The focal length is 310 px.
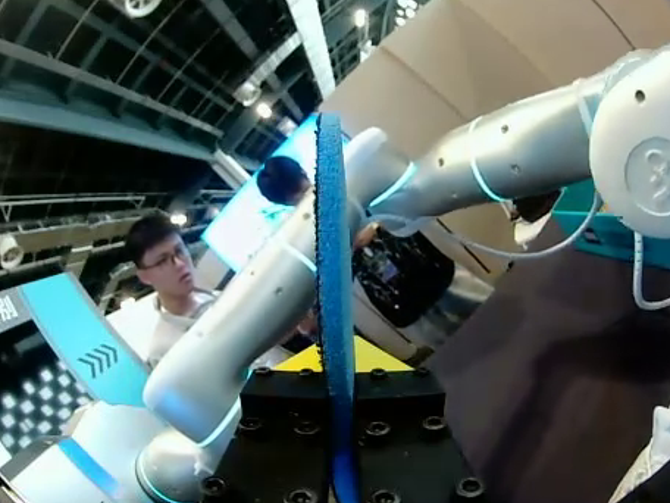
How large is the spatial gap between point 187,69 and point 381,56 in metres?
4.673

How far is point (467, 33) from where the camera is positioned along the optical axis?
1.659 m

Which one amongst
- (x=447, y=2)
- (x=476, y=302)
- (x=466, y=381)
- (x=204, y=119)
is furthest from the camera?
(x=204, y=119)

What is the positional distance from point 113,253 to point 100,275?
794 mm

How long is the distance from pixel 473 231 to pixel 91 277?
27.017 feet

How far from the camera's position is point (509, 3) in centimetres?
137.3

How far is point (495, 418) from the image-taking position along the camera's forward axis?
1.696 ft

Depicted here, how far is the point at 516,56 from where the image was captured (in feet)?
5.444

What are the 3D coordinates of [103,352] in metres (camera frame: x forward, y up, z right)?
(1.846, -0.836, -1.816)

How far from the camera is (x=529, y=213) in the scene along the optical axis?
1.568 m

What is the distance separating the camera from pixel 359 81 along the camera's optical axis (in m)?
1.825

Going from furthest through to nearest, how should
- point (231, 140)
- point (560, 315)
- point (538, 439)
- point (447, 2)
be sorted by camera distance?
1. point (231, 140)
2. point (447, 2)
3. point (560, 315)
4. point (538, 439)

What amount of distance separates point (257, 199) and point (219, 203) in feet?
20.819

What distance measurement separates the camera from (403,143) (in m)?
1.897

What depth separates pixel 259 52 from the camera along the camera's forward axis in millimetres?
5005

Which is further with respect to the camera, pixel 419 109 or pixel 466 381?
pixel 419 109

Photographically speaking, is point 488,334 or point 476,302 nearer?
point 488,334

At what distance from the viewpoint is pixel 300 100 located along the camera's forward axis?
270.74 inches

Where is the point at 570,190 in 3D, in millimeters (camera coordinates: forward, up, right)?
(609, 141, 598)

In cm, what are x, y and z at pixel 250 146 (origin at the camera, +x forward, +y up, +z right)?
(746.0, 267.5, -220.0)

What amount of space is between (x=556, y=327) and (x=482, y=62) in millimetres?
1968

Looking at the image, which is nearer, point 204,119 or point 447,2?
point 447,2

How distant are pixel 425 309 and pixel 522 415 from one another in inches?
31.79
